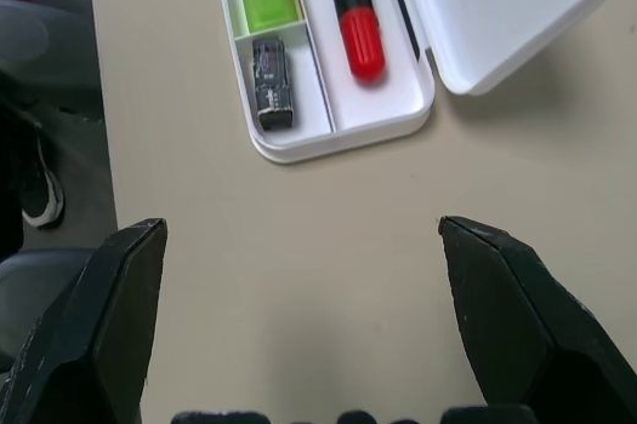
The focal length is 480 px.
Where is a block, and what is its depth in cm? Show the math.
Location: (269, 75)
Edges: (266, 37), (277, 128)
Span in pixels = sqrt((277 - 266)**2 + (128 - 37)**2) = 92 px
Real span ~ 4.6 cm
Distance = focal length * real span / span in pixels = 480 * 4.6 / 92 = 24.0 cm
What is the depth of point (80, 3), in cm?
117.4
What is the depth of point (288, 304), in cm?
21.1
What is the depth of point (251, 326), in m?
0.211
